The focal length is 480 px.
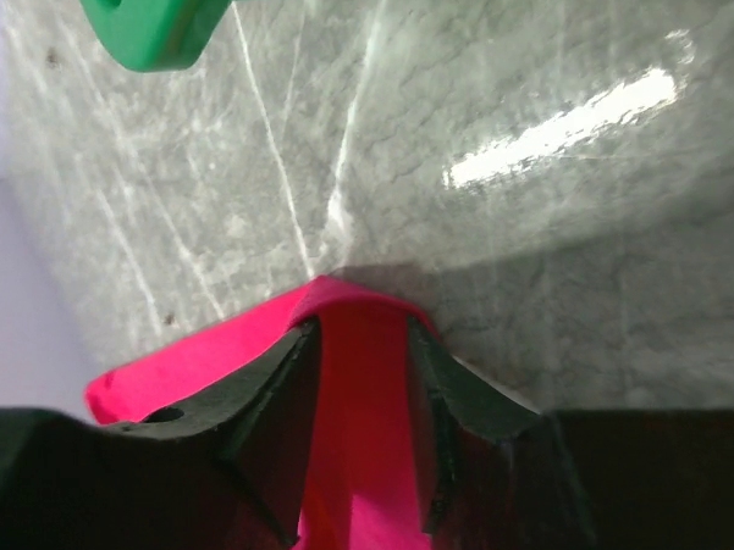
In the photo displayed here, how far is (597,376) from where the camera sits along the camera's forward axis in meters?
0.11

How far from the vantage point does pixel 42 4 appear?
0.31 metres

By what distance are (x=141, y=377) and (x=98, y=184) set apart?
19.3cm

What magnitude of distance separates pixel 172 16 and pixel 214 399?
65 mm

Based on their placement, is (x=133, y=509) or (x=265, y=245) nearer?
(x=133, y=509)

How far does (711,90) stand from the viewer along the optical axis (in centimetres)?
7.8

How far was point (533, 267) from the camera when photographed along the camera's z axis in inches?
4.55

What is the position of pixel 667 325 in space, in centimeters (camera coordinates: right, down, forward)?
(6.2, 1.0, 9.7)

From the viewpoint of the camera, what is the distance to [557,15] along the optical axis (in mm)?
91

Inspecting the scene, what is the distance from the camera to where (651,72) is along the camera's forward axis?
8.3 cm

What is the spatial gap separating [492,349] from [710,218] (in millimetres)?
65

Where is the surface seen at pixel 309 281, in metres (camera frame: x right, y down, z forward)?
(-0.023, 0.002, 0.193)

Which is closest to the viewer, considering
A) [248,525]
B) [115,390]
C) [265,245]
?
[248,525]

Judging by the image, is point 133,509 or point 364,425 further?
point 364,425

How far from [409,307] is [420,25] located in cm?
7.9

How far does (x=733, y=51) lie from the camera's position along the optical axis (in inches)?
2.92

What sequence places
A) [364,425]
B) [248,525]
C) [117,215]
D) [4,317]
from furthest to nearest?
[4,317], [117,215], [364,425], [248,525]

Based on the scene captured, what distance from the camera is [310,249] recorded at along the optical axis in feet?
0.60

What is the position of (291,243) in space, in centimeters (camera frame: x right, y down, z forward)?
(-3.0, -1.3, 19.3)

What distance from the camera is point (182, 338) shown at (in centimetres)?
34.4

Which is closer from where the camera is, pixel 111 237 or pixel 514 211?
pixel 514 211

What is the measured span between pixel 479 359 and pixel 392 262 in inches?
1.57

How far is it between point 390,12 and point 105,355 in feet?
2.08
